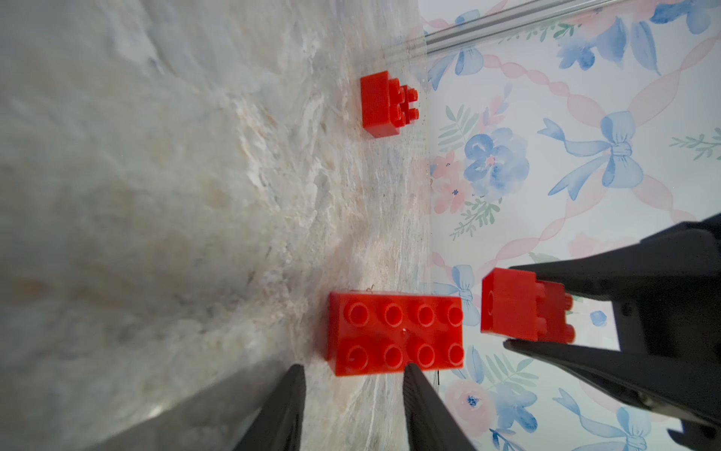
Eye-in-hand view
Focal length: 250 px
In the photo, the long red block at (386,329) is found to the right of the gripper.
